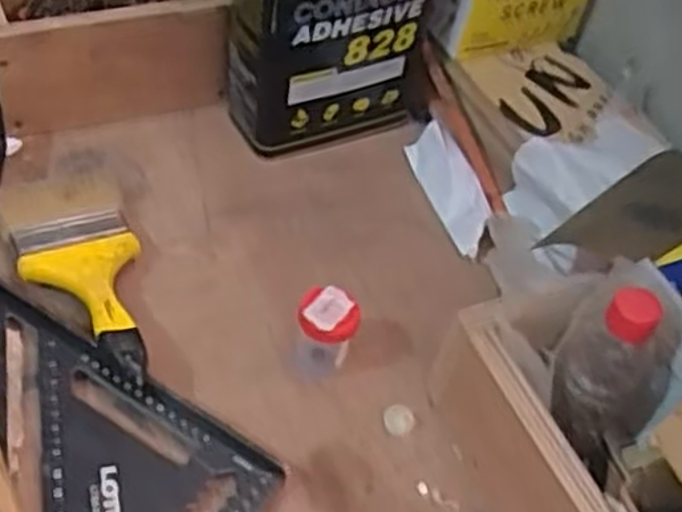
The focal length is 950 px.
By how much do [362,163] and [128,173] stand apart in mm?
213

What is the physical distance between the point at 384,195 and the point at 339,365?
189 mm

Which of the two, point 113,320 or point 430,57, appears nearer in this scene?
point 113,320

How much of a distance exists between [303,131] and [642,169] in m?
0.294

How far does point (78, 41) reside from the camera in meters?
0.791

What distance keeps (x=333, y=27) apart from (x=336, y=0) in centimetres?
2.6

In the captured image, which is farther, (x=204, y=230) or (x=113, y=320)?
(x=204, y=230)

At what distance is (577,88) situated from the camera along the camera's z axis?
89.0 centimetres

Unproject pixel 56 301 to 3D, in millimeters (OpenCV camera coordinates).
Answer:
(-222, 36, 726)

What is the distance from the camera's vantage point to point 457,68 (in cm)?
90.1

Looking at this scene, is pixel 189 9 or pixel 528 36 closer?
pixel 189 9

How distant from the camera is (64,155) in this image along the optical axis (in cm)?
86.1

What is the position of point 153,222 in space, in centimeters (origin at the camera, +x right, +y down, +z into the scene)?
(-16.2, -2.9, 80.6)

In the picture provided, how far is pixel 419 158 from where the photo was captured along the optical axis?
886 millimetres

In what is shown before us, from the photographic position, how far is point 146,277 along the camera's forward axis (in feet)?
2.528

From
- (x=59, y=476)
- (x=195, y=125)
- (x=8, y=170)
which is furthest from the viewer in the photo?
(x=195, y=125)

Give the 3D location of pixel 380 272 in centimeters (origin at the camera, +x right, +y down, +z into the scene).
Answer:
(3.2, 1.4, 79.8)

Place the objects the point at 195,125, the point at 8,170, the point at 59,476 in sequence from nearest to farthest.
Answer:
1. the point at 59,476
2. the point at 8,170
3. the point at 195,125

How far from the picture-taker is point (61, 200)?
793 mm

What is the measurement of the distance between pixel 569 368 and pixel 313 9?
1.131 ft

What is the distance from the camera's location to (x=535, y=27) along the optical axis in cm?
90.2

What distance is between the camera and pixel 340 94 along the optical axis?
84.6 cm

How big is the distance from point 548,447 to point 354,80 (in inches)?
15.33
